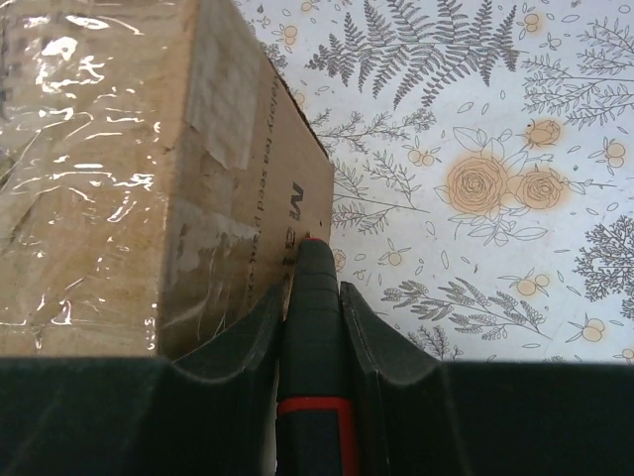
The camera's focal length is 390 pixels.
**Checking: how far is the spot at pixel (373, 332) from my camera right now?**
approx. 9.6 cm

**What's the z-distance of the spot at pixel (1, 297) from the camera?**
approx. 10.3 cm

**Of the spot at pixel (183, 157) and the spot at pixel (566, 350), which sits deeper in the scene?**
the spot at pixel (566, 350)

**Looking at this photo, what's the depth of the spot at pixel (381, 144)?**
approx. 29.4 cm

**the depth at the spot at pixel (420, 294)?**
approx. 27.7 cm

